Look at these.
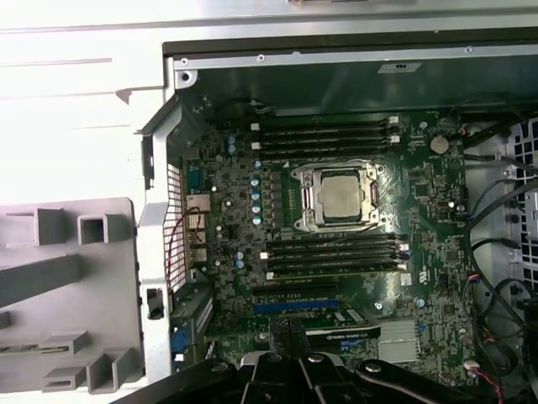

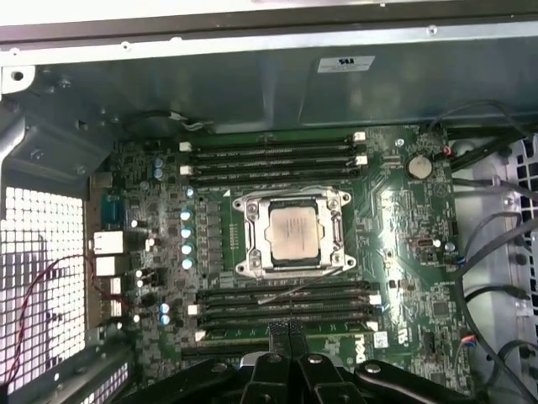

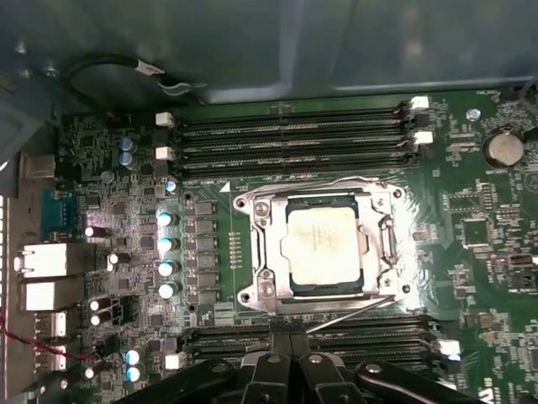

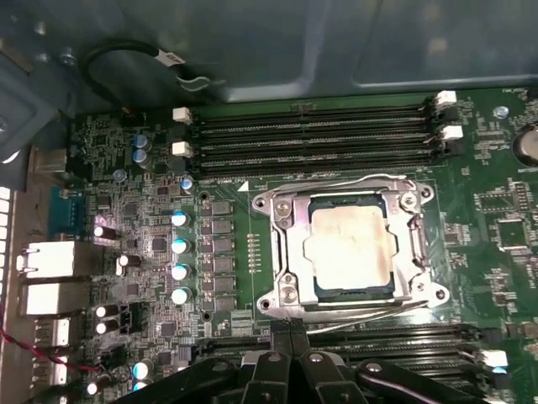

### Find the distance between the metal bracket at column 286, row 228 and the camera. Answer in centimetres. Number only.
18.3

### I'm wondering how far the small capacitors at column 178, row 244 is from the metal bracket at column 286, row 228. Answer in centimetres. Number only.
5.9

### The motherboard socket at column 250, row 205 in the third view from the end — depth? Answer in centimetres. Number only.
28.6

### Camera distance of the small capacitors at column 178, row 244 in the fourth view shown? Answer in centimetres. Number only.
17.8

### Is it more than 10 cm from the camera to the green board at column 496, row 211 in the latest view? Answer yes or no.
yes

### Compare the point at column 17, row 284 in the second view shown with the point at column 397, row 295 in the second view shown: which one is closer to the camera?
point at column 17, row 284 in the second view shown

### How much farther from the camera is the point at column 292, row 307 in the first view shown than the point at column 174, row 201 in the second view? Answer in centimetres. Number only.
6.5

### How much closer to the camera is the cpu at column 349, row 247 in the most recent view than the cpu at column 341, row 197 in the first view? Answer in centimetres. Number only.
18.0

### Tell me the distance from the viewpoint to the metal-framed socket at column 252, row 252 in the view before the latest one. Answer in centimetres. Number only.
19.5

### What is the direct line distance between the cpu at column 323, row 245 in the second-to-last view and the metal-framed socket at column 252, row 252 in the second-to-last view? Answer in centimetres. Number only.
4.1

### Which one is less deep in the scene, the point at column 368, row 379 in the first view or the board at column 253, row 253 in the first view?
point at column 368, row 379 in the first view

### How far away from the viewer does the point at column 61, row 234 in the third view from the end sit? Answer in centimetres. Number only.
22.5

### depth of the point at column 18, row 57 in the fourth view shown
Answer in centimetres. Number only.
12.8

